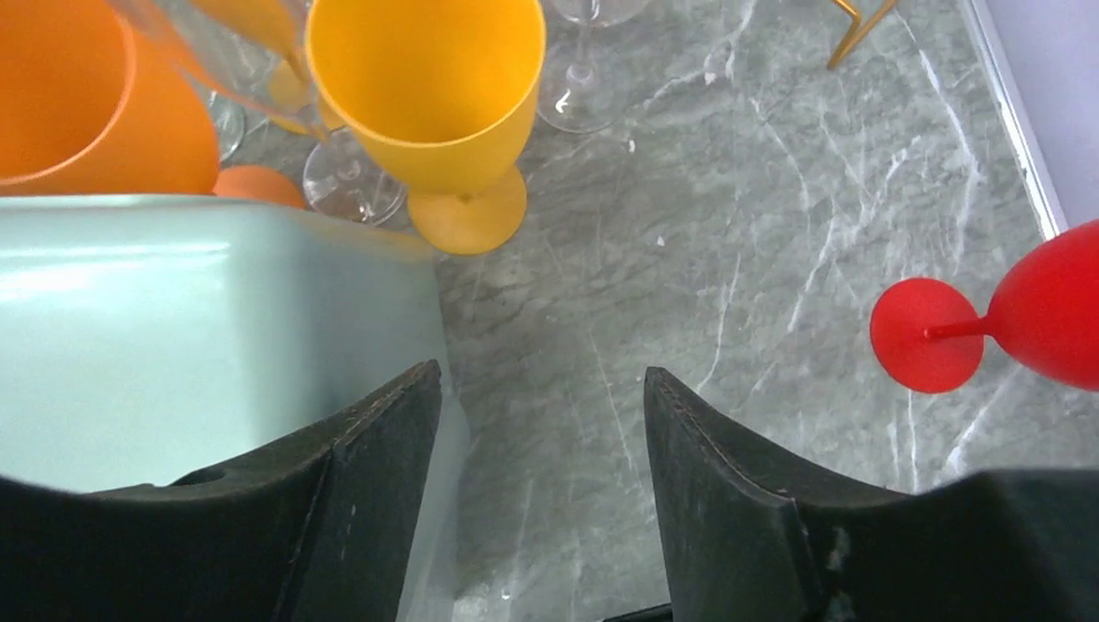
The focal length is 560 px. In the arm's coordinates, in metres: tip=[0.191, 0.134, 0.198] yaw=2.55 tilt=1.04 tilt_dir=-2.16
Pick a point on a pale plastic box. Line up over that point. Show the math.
Pale plastic box: pixel (211, 318)
Going straight down, the gripper lands at: (549, 392)
Gap right in the picture ≈ -0.064 m
Gap up in the picture ≈ 0.010 m
Picture right, in the arm's axes = (cos(yaw), sin(yaw)) = (cos(2.55), sin(2.55)) = (-0.830, 0.558)
Picture up, in the arm's axes = (-sin(yaw), cos(yaw)) = (-0.558, -0.830)
Move = gap right · picture right + gap up · picture up = -0.064 · (-0.830, 0.558) + 0.010 · (-0.558, -0.830) = (0.048, -0.044) m
Goal = tip + move = (0.191, 0.134) + (0.048, -0.044) = (0.239, 0.090) m
Distance to move = √(0.048² + (-0.044)²) = 0.065 m
Lined up to begin with (within 0.02 m)? 0.065 ≥ 0.02, so no
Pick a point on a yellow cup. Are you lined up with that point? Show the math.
Yellow cup: pixel (425, 65)
Going straight down, the gripper lands at: (549, 392)
Gap right in the picture ≈ -0.055 m
Gap up in the picture ≈ 0.143 m
Picture right, in the arm's axes = (cos(yaw), sin(yaw)) = (cos(2.55), sin(2.55)) = (-0.830, 0.558)
Picture up, in the arm's axes = (-sin(yaw), cos(yaw)) = (-0.558, -0.830)
Move = gap right · picture right + gap up · picture up = -0.055 · (-0.830, 0.558) + 0.143 · (-0.558, -0.830) = (-0.034, -0.149) m
Goal = tip + move = (0.191, 0.134) + (-0.034, -0.149) = (0.157, -0.015) m
Distance to move = √((-0.034)² + (-0.149)²) = 0.153 m
Lined up (within 0.02 m)? 0.153 ≥ 0.02, so no
